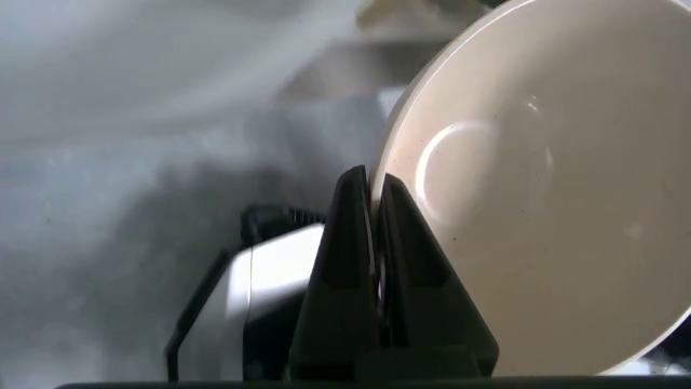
Looking through the camera, the spot at column 646, row 324 is about six inches away.
The vector from the spot at column 606, row 362 to the spot at column 570, row 161 has a length of three inches.
The spot at column 570, row 161 lies at roughly six inches from the camera.
